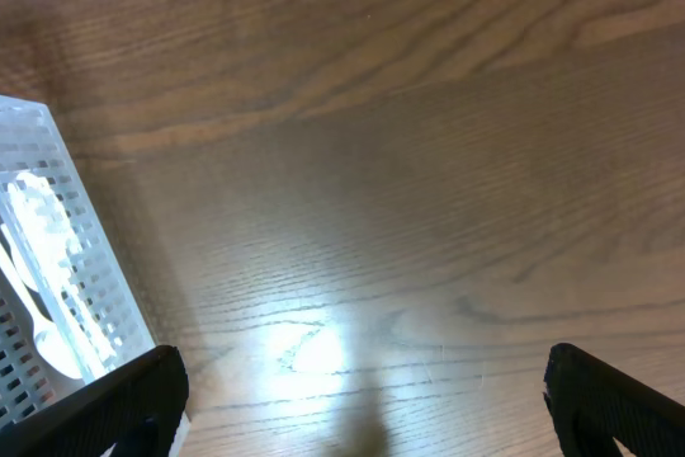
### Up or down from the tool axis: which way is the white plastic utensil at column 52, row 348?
Shift down.

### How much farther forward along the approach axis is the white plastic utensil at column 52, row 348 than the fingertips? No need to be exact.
0.22 meters from the fingertips.

